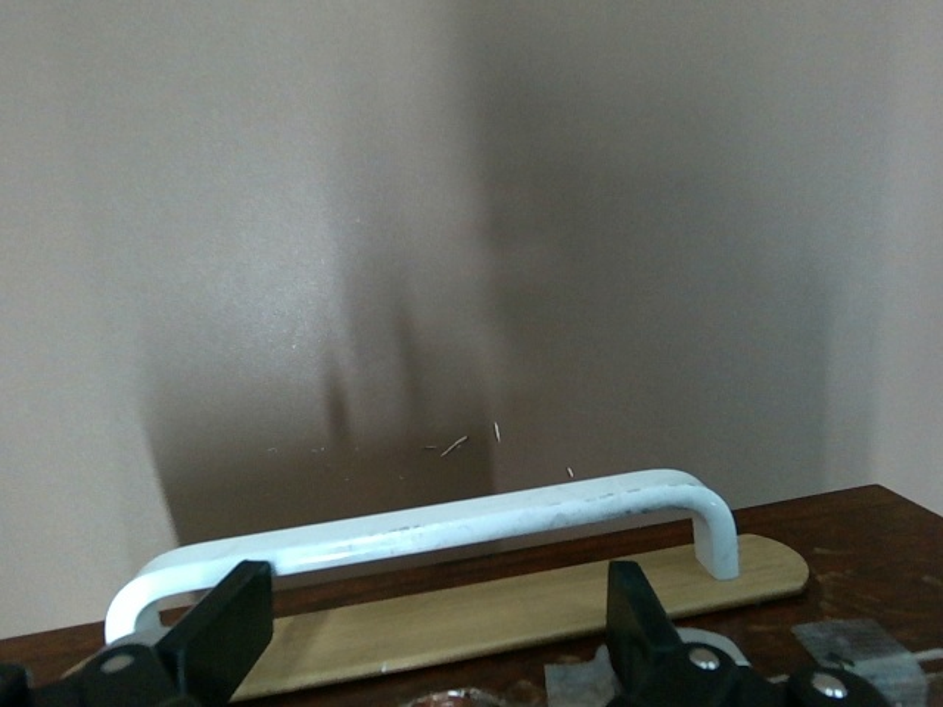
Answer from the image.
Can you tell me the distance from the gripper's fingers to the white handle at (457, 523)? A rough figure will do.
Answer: 1 in
